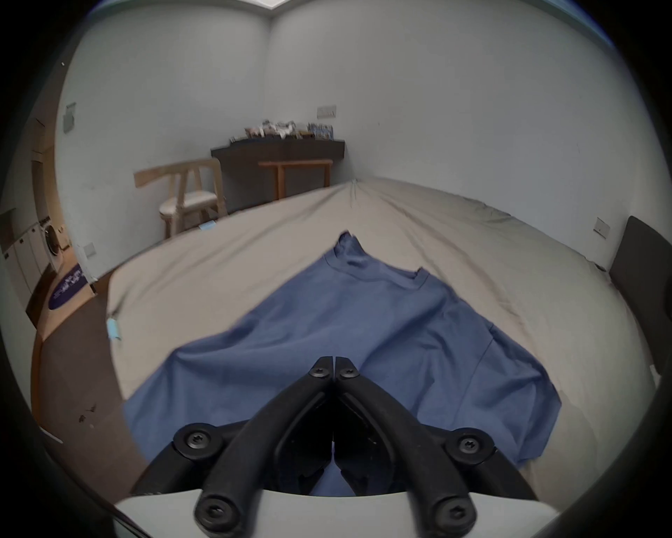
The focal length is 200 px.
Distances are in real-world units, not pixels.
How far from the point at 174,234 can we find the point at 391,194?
1062 mm

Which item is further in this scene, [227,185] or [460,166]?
[227,185]

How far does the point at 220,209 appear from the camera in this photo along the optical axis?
941mm

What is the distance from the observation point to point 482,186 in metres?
0.935

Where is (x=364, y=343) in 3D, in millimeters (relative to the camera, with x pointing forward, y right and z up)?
(197, 29, -77)

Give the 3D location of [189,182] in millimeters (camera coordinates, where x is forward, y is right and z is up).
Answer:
(1172, -1136, 679)

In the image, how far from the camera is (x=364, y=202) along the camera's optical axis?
668 mm

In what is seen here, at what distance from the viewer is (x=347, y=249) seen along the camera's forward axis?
361 mm

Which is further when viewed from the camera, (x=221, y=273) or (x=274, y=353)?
(x=221, y=273)

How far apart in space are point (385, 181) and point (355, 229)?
2.749 feet

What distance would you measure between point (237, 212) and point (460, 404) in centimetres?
202.2

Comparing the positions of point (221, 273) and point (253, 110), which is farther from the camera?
point (253, 110)

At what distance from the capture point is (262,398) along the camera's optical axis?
5.99 inches

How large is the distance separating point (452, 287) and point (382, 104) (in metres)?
1.349

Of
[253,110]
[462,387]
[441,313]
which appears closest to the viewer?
[462,387]

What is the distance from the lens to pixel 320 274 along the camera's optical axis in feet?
0.988

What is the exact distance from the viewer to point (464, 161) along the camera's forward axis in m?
0.931

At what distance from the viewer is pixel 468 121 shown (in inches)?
31.06

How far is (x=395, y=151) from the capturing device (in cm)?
114.2

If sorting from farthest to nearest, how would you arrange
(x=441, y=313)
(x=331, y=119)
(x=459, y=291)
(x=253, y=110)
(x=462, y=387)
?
(x=253, y=110), (x=331, y=119), (x=459, y=291), (x=441, y=313), (x=462, y=387)

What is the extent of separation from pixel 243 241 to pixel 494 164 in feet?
4.417

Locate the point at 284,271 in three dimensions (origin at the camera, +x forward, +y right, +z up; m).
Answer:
(0.306, -0.081, -0.003)

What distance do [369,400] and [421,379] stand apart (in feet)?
0.483
